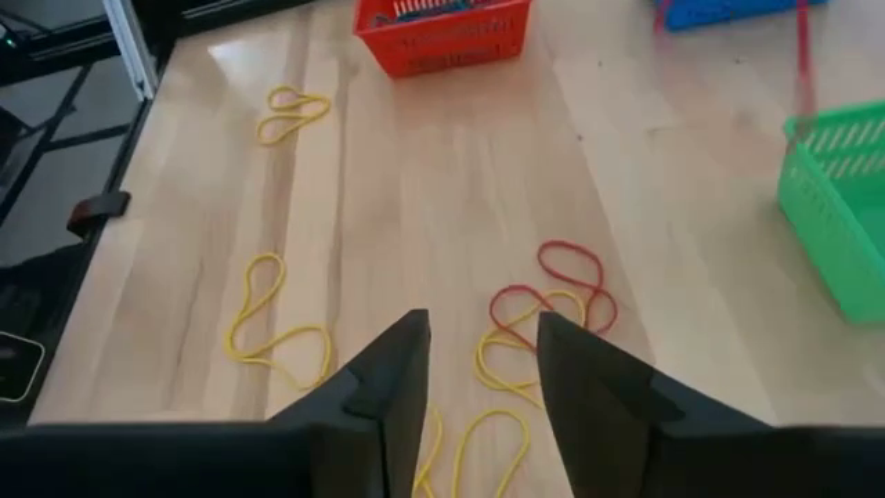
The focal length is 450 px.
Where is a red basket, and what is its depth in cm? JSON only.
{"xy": [468, 36], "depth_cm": 37.6}
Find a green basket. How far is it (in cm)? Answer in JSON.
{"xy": [831, 188], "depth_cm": 21.6}
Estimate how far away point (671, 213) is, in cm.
28.9
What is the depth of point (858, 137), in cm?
24.6
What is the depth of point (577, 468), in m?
0.082
